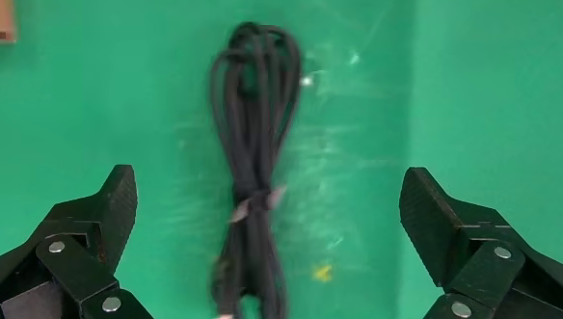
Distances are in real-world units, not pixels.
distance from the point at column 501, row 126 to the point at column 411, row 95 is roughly six centimetres
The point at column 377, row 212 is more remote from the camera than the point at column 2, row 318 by nineteen centimetres.
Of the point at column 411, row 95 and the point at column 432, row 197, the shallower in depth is the point at column 432, row 197.
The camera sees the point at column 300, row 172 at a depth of twenty-eight centimetres.
